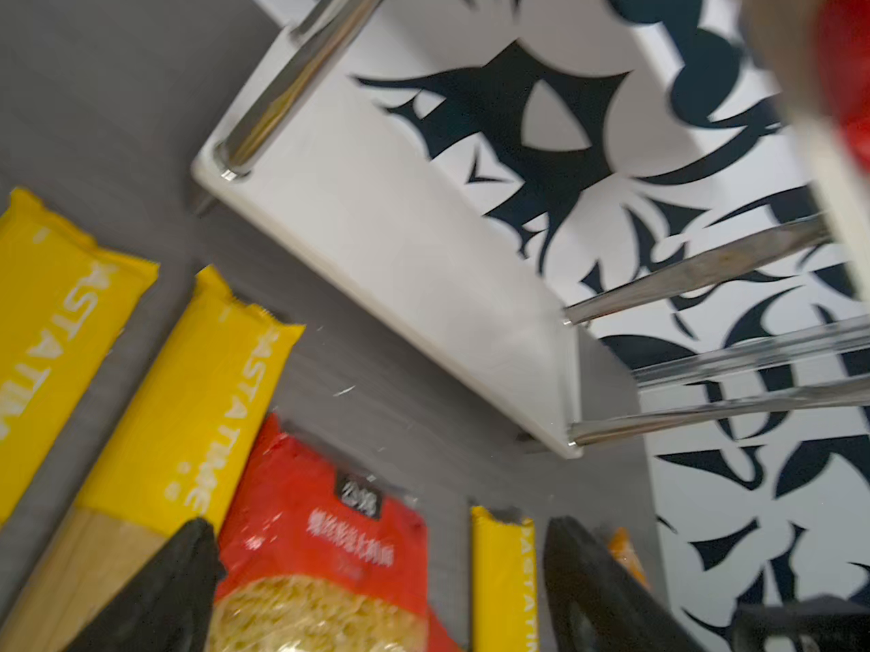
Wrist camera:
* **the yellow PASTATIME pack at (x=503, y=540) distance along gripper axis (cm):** 24
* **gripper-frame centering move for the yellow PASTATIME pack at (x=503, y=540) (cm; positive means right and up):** 13, -33
